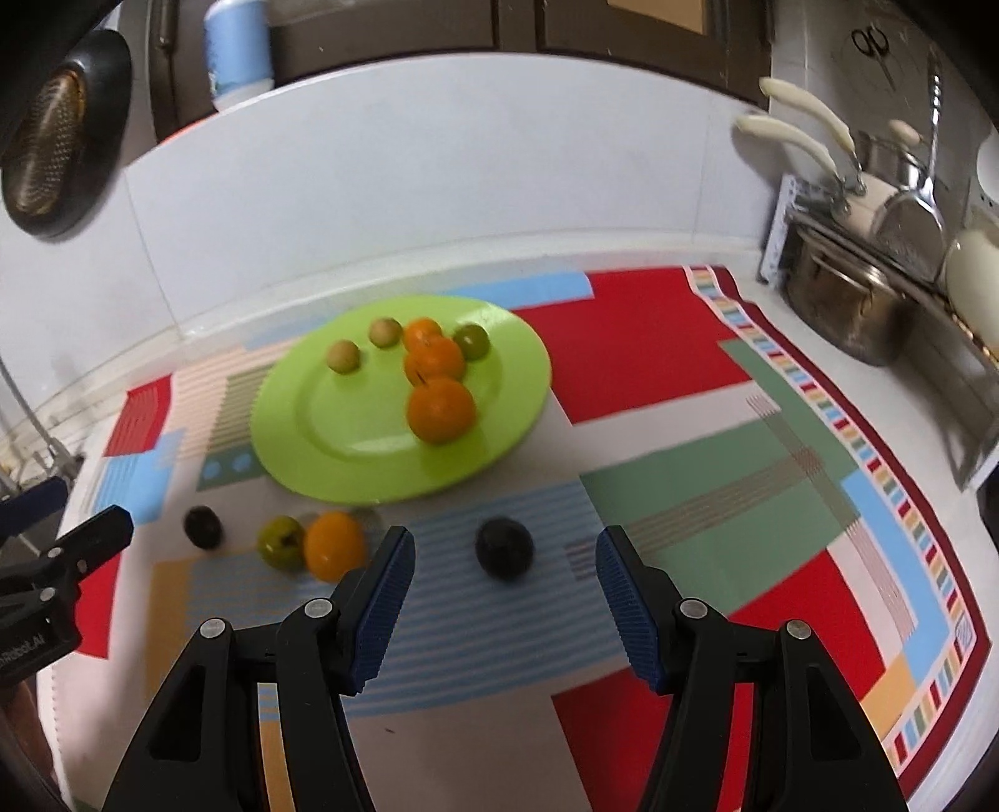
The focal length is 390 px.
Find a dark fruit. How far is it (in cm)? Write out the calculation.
Location: (504, 545)
Edge pixels: (475, 549), (534, 549)
Span in pixels = 534 − 475 = 59 px
True span ≈ 2.6 cm
Distance from the camera = focal length × true span / span in pixels = 390 × 2.6 / 59 = 17.2 cm
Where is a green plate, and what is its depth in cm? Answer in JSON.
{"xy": [334, 438], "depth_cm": 23.5}
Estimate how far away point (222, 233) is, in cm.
24.3
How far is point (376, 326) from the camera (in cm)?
29.1
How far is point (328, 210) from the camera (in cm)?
26.9
